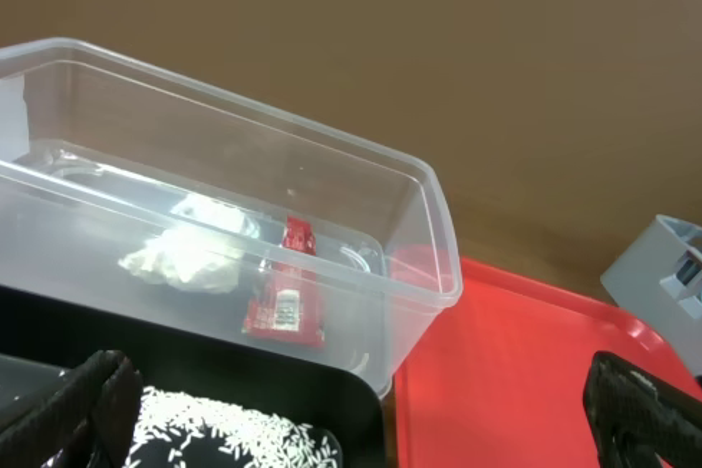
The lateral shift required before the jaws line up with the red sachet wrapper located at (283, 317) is 0.044 m left.
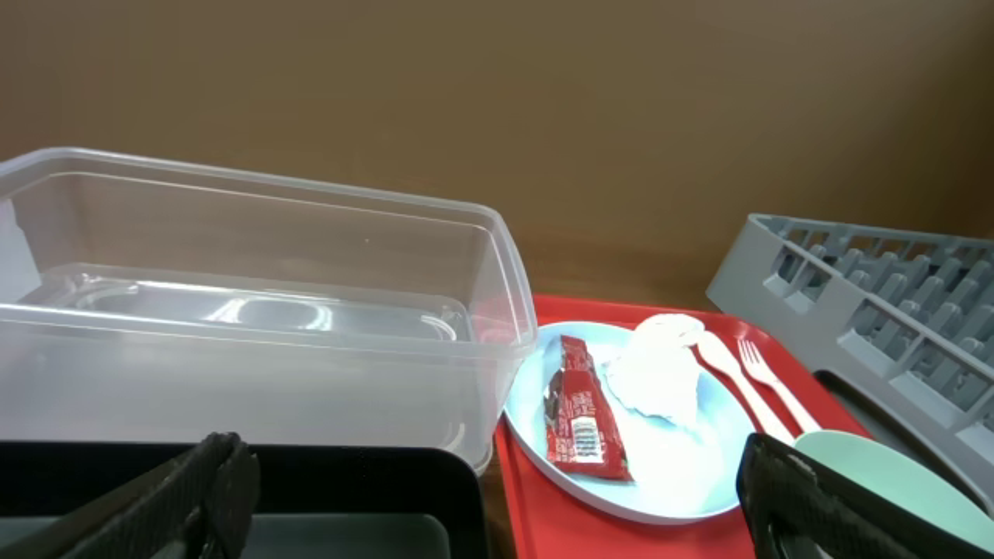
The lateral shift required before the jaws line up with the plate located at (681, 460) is 0.123 m right.
